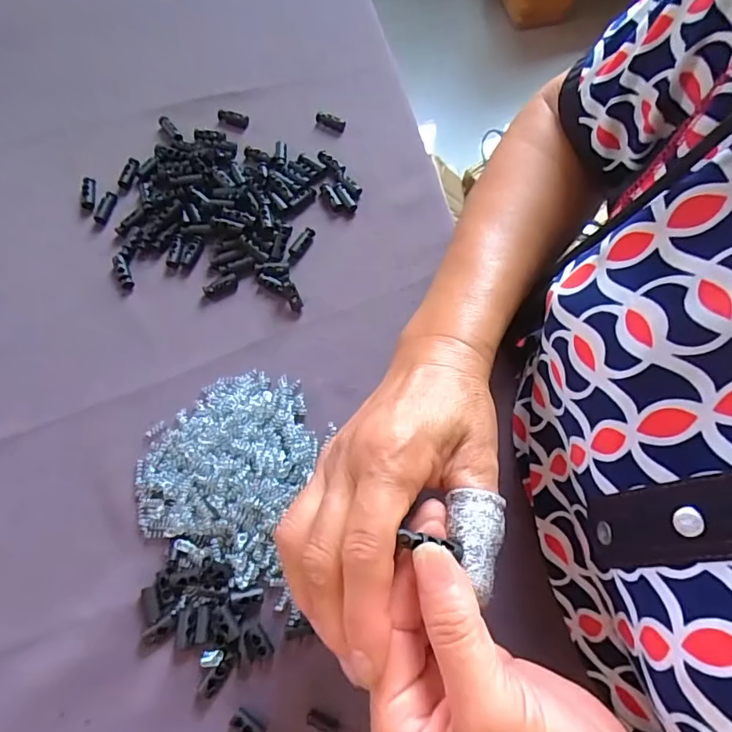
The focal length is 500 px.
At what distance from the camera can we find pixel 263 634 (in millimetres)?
275

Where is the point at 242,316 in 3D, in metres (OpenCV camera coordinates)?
(-0.087, -0.035, 0.353)

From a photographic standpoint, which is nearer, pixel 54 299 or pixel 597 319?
pixel 597 319

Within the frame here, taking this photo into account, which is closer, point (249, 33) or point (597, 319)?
point (597, 319)

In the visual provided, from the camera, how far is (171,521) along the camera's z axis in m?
0.290

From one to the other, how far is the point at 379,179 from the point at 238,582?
310 millimetres

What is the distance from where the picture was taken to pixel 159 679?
0.269 m

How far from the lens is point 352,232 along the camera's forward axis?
1.255 ft

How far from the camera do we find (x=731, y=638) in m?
0.168

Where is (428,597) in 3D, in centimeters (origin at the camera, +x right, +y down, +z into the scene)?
(2.3, 8.4, 18.3)

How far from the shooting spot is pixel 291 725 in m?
0.263

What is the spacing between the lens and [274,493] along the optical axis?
29.5 centimetres

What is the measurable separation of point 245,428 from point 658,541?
8.57 inches

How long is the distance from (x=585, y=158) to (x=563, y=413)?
158mm

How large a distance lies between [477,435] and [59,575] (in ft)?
0.826

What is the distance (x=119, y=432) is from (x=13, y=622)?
11.5cm

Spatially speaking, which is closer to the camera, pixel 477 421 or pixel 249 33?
pixel 477 421

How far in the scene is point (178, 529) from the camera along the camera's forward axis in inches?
11.27

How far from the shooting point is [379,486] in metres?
0.193

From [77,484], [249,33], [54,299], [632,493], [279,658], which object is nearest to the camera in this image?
[632,493]

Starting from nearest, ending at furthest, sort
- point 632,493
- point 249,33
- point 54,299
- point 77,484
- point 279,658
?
point 632,493 → point 279,658 → point 77,484 → point 54,299 → point 249,33

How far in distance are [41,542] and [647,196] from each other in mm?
368

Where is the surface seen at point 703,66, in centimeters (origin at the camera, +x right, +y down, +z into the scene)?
(14.6, -13.0, 21.8)
